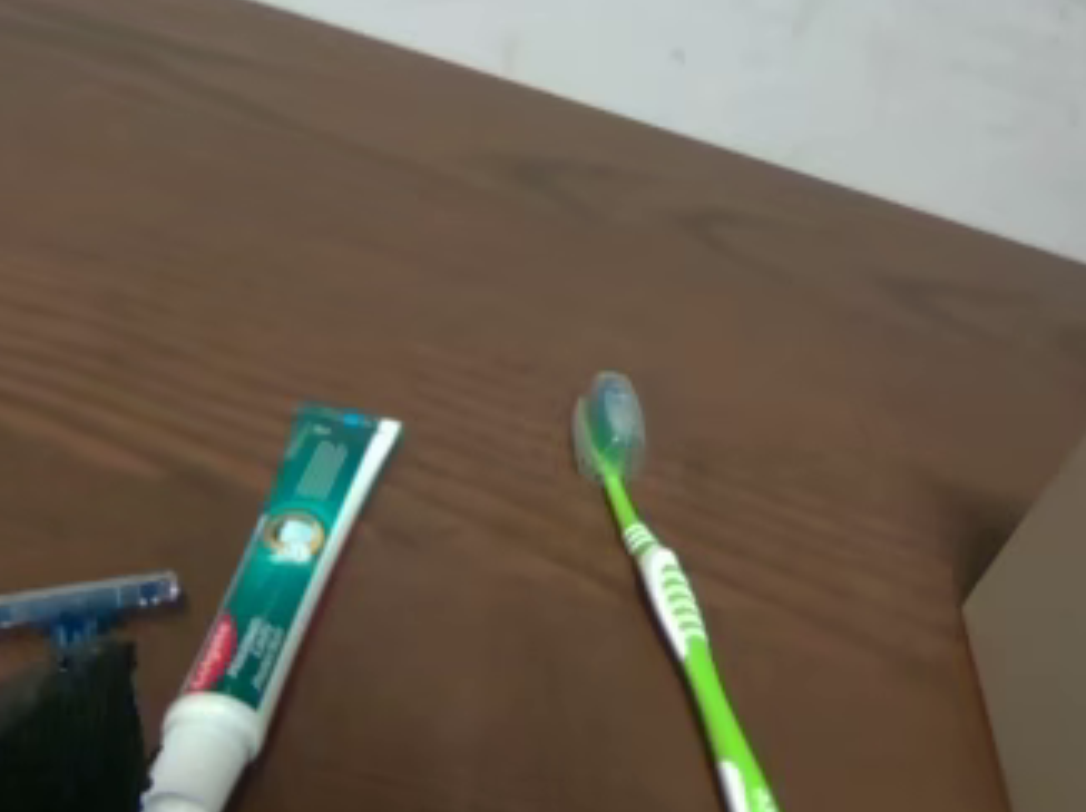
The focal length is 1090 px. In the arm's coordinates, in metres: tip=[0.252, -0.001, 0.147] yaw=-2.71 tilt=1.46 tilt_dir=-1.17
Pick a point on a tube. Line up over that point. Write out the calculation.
Tube: pixel (242, 690)
Spot straight below the gripper: below the picture
Offset right in the picture ≈ -0.044 m
Offset up in the picture ≈ 0.095 m
Picture right, in the arm's axes = (cos(yaw), sin(yaw)) = (cos(-2.71), sin(-2.71)) = (-0.908, -0.418)
Picture up, in the arm's axes = (-sin(yaw), cos(yaw)) = (0.418, -0.908)
Move = offset right · picture right + offset up · picture up = -0.044 · (-0.908, -0.418) + 0.095 · (0.418, -0.908) = (0.080, -0.068) m
New position = tip + move = (0.252, -0.001) + (0.080, -0.068) = (0.332, -0.069) m
Distance to move = √(0.080² + (-0.068)²) = 0.105 m
Lined up to begin with (within 0.02 m)? 0.105 ≥ 0.02, so no
